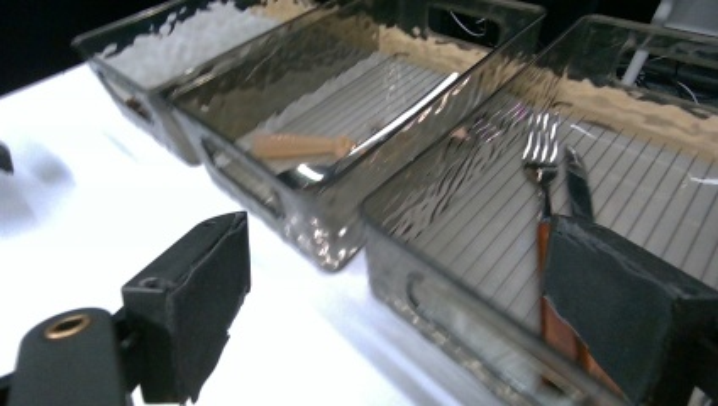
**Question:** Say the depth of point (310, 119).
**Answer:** It's about 0.347 m away.

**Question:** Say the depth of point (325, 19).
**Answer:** It's about 0.348 m away.

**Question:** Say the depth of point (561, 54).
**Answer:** It's about 0.278 m away.

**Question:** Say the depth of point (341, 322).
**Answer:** It's about 0.213 m away.

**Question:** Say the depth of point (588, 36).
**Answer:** It's about 0.280 m away.

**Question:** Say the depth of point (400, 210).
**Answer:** It's about 0.204 m away.

